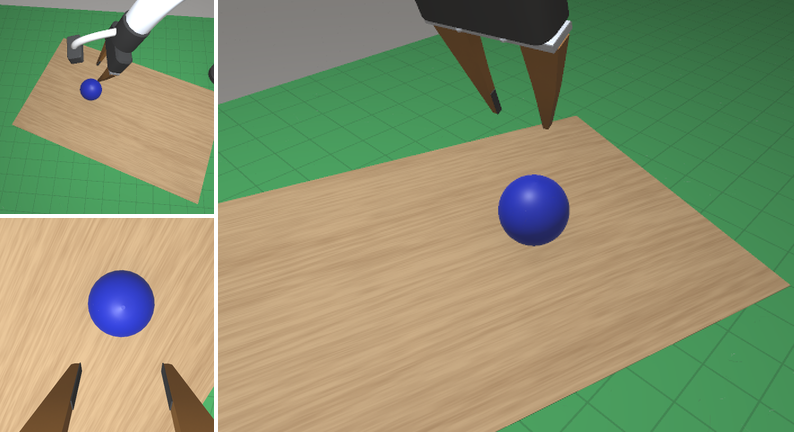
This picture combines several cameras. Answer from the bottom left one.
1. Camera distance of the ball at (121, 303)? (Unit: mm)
roughly 169 mm
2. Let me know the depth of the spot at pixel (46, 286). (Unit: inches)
roughly 9.2 in
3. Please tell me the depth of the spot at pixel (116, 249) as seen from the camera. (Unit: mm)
roughly 225 mm
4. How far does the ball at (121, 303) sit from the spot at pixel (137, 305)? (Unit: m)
roughly 0.014 m
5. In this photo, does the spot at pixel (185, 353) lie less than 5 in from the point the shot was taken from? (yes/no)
no
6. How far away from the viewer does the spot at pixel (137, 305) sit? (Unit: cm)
roughly 17.2 cm
